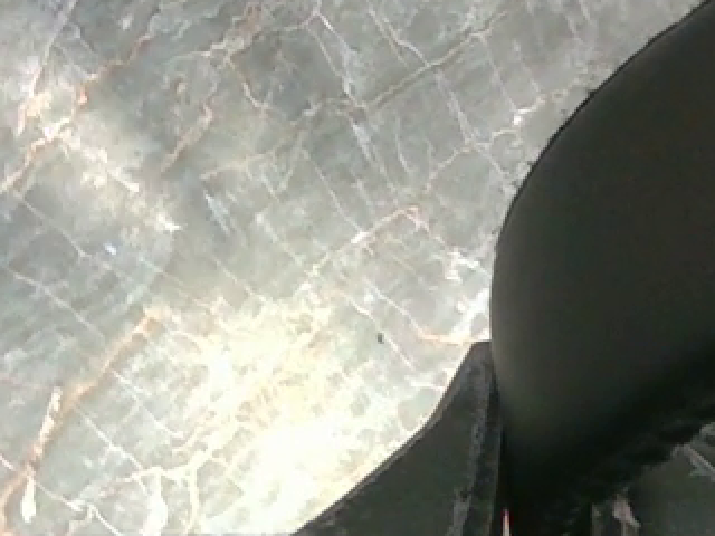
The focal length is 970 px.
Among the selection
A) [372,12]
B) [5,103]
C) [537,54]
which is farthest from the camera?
[537,54]

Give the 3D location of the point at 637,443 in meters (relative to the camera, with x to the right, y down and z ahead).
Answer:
(0.024, 0.015, 0.079)

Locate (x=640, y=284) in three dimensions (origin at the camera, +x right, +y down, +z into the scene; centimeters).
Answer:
(2.3, 0.1, 7.8)

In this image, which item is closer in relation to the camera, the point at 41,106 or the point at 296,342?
the point at 41,106

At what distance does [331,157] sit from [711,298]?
0.723 ft

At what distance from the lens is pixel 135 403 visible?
0.888 ft

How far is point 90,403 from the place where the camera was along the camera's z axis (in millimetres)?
265

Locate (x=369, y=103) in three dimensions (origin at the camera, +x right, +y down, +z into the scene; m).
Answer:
(0.005, -0.049, 0.289)

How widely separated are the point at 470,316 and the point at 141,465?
10.9cm

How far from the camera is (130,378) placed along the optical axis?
0.883 ft

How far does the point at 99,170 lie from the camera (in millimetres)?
256

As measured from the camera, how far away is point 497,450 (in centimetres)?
9.4

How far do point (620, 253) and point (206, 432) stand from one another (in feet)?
0.709

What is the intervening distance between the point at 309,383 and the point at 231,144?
74 millimetres

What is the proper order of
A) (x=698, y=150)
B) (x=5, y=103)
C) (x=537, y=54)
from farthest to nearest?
(x=537, y=54) > (x=5, y=103) > (x=698, y=150)

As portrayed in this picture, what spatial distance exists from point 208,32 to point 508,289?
0.186 m

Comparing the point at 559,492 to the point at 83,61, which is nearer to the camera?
the point at 559,492

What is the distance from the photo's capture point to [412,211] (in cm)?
30.2

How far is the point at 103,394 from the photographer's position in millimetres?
266

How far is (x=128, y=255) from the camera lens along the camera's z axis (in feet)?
0.863

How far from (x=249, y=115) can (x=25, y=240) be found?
0.209 ft

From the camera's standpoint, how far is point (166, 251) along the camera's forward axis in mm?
268

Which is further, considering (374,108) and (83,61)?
(374,108)
